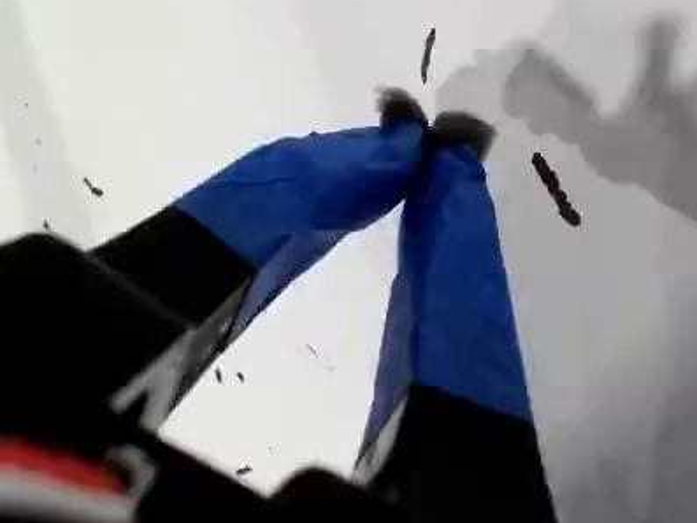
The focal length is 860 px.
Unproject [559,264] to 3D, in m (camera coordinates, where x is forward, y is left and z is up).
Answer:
(0.186, -0.046, -0.001)

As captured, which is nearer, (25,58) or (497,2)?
(497,2)

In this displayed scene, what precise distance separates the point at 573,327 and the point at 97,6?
190 mm

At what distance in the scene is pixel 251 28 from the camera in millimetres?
237

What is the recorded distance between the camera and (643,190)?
0.17 meters

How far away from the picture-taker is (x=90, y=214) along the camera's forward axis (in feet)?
1.01

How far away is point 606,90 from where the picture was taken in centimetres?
17.1

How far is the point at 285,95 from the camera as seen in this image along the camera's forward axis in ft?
0.77

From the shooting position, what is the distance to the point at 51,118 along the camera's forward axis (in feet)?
1.03

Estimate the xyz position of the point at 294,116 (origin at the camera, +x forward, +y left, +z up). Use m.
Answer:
(0.232, 0.015, 0.039)

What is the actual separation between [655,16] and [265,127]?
115 mm

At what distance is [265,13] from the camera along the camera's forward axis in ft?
0.76

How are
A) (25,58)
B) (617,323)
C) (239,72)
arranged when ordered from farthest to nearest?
(25,58) → (239,72) → (617,323)

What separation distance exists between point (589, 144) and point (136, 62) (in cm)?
15.9

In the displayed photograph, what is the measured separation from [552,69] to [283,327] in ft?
0.37

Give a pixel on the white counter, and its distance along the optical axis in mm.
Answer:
(213, 27), 248 mm

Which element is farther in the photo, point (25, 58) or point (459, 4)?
point (25, 58)

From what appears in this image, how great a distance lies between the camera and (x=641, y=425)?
0.18 m
